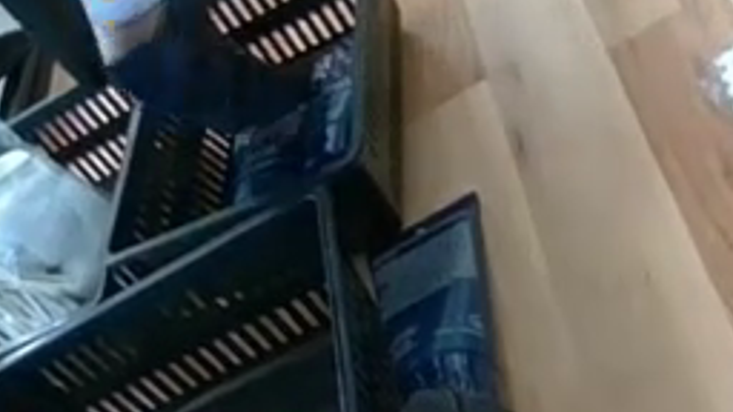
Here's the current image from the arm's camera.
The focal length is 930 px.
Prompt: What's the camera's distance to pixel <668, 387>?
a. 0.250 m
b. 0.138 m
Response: a

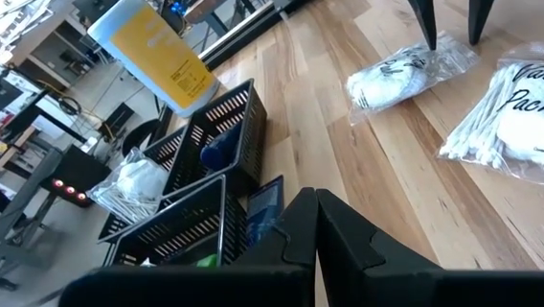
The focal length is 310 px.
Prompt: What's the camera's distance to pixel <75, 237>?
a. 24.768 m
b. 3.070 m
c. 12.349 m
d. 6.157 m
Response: b

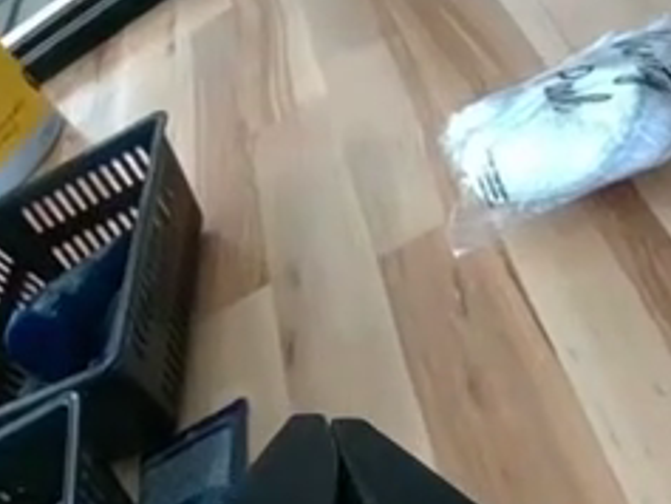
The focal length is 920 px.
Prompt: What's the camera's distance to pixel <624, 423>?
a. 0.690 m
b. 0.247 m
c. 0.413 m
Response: b

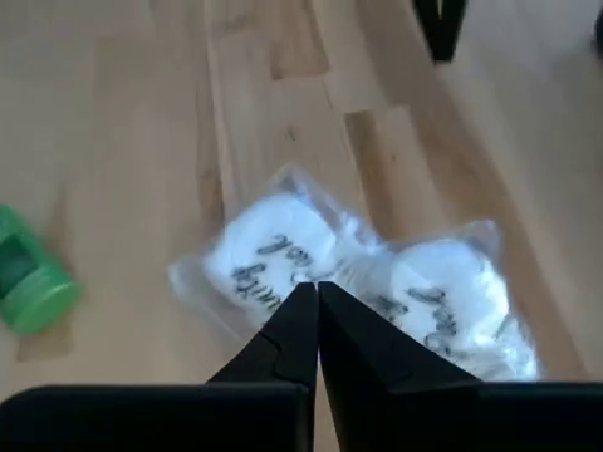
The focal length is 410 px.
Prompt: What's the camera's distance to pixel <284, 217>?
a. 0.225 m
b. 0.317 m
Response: a

